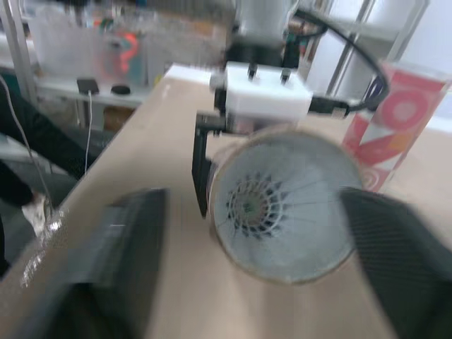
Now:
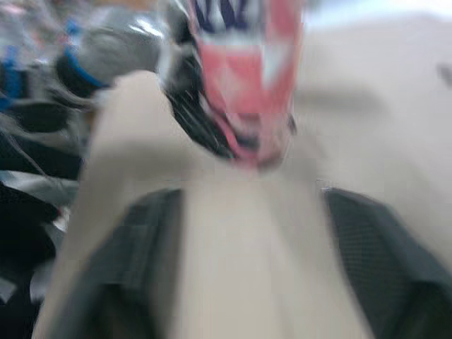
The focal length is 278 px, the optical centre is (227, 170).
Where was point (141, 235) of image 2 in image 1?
on the gripper
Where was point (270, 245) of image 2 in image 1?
out of view
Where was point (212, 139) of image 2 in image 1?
moved
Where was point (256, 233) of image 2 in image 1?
out of view
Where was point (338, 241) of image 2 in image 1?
on the gripper
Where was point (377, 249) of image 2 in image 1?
on the gripper
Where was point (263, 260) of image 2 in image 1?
out of view
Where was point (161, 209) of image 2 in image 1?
on the gripper
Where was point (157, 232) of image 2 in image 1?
on the gripper
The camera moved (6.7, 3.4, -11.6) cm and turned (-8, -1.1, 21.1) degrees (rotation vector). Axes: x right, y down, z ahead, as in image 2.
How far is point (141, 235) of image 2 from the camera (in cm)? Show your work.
Match in image 1: it moves with the camera, so can't triangulate
Depth ≈ 6.5 cm
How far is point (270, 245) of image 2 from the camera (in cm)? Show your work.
Match in image 1: out of view, so can't triangulate
Depth ≈ 25.9 cm
